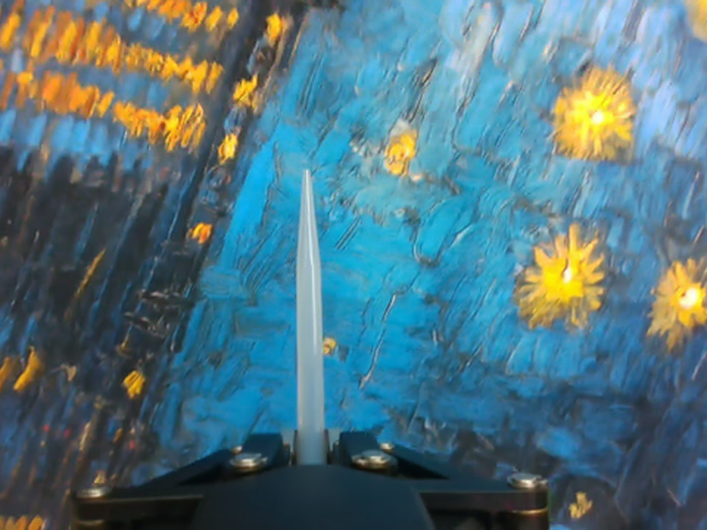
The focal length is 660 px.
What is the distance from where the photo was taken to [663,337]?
1.317ft

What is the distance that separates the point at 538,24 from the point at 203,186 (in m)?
0.21

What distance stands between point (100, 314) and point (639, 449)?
1.102 feet

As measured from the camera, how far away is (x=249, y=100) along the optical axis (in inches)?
15.03

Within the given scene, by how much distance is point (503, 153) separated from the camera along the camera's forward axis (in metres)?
0.39

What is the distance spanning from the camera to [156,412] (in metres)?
0.41

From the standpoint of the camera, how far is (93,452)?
0.41m

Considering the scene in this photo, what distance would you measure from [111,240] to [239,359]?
0.345 ft

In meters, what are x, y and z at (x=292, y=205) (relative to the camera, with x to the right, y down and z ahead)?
(-0.036, -0.035, 0.391)

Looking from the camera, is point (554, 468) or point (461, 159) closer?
point (461, 159)

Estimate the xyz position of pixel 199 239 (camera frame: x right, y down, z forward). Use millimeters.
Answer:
(-92, -15, 393)

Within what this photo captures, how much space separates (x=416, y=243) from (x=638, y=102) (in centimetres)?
14.6

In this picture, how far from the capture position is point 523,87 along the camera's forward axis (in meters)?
0.38

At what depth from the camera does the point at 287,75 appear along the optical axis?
38.0 cm

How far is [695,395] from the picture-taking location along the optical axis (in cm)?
40.7

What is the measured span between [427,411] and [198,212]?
0.18m

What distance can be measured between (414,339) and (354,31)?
182 millimetres

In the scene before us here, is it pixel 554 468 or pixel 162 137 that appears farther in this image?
pixel 554 468

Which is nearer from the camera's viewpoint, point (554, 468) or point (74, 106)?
point (74, 106)

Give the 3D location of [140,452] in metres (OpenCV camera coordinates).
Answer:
(-0.133, 0.117, 0.412)

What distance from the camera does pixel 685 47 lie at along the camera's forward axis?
1.241ft
